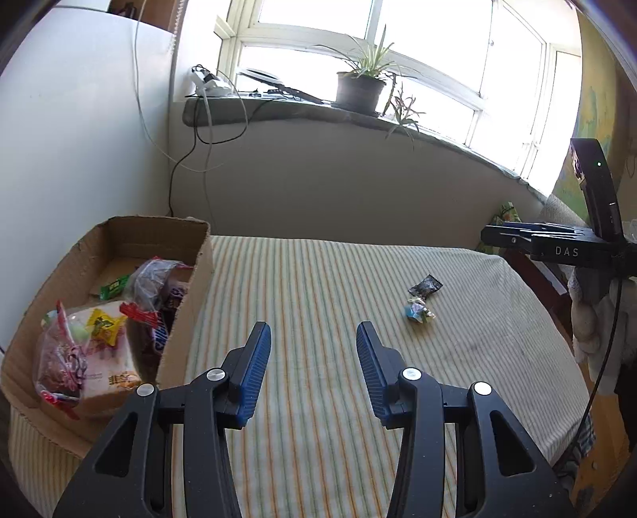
> Where along the depth axis is point (x=356, y=165), counting from the camera? A rough figure will do.
63cm
> depth of point (x=219, y=420)
A rough figure will do.
6cm
> how far point (x=411, y=339) from point (x=167, y=239)
A rough figure will do.
32cm
> Work out how far point (x=311, y=368) is from the camera's viewpoint. A rough figure will do.
21cm
> Estimate the camera's range to point (x=167, y=239). A rough figure will do.
27cm
> Give me the direct distance from point (x=311, y=368) to point (x=493, y=375). A rough figure will do.
23cm
> Estimate the camera's range to point (x=218, y=415). A rough figure will do.
6cm
